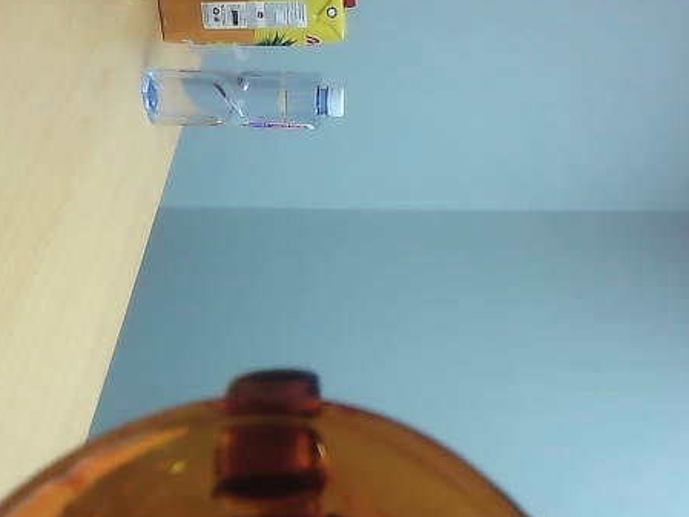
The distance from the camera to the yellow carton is 84.9 centimeters.
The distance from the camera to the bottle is 81.6 centimeters.
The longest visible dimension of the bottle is 23.5 centimeters.
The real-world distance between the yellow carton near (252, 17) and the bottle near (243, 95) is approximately 11.2 centimeters.
